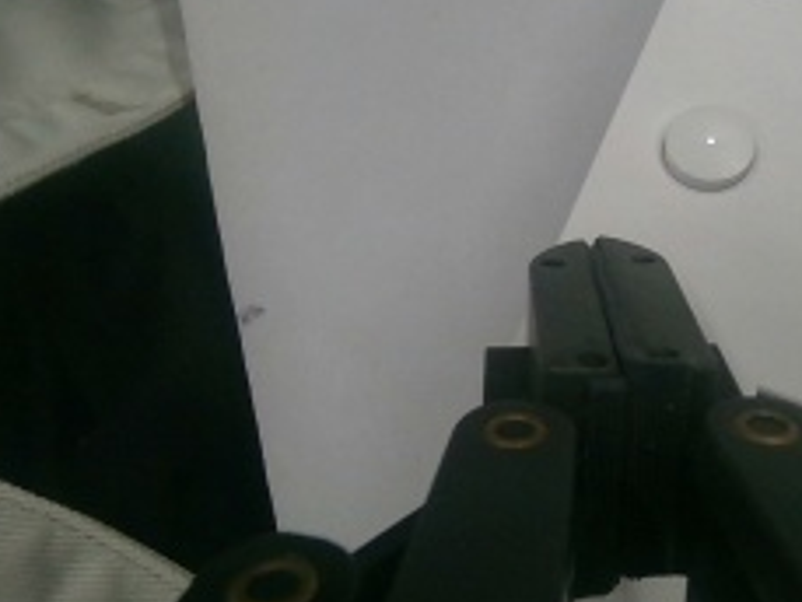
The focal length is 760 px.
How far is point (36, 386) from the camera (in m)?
0.174
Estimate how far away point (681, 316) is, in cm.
8.2
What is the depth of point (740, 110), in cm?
12.6
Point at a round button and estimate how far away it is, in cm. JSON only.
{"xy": [712, 131], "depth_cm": 12.3}
